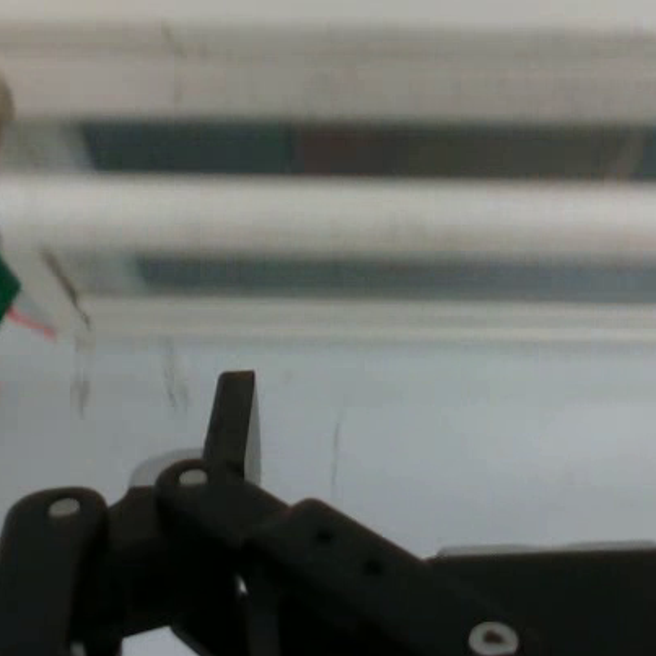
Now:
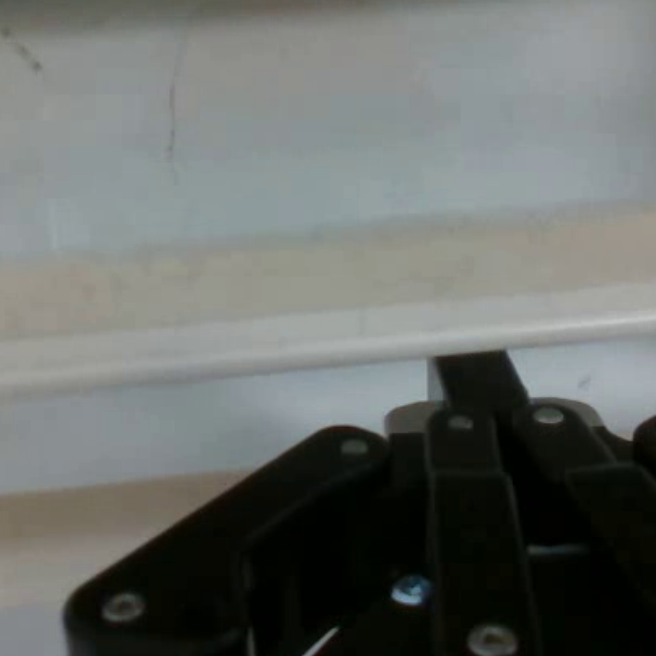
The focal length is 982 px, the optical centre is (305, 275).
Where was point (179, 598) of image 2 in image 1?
on the gripper
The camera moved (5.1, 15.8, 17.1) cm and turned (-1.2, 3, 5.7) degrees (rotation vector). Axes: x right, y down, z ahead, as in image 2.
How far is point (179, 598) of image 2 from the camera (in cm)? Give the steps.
Match in image 1: it moves with the camera, so can't triangulate
Depth by eye ≈ 10.9 cm
